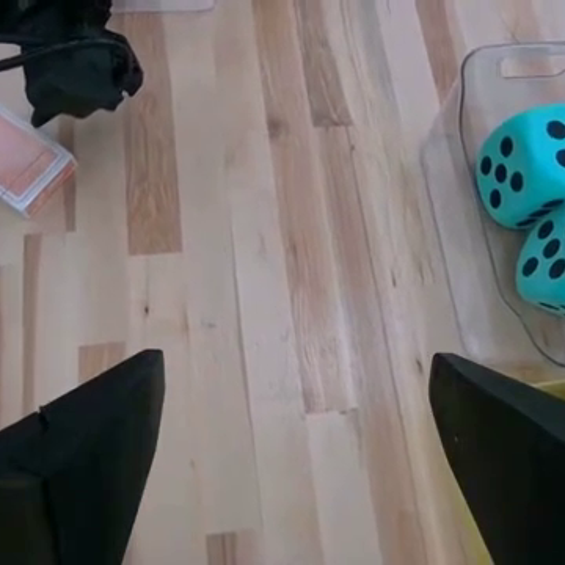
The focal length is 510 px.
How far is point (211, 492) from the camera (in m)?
0.391
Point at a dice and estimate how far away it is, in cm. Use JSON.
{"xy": [550, 157], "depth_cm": 39.9}
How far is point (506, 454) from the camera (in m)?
0.080
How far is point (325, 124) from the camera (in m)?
0.490
